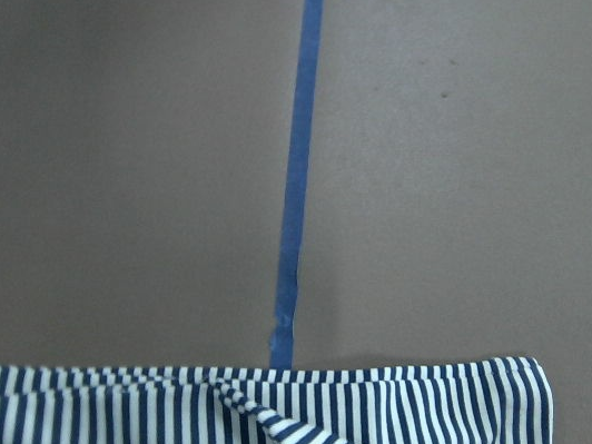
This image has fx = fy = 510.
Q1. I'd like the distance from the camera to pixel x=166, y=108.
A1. 239 mm

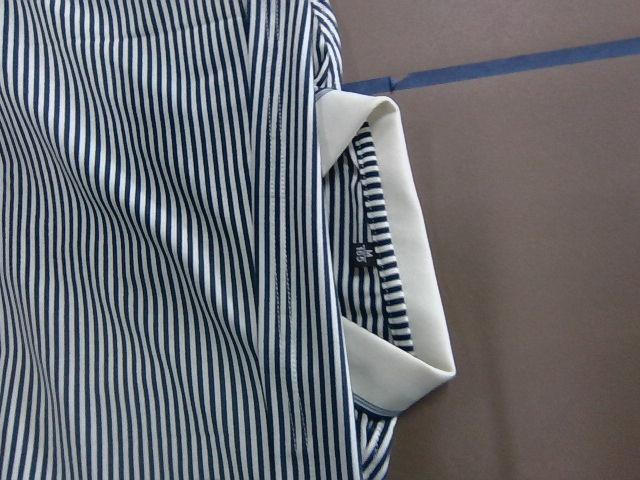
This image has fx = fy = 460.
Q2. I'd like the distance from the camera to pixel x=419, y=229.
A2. 263 mm

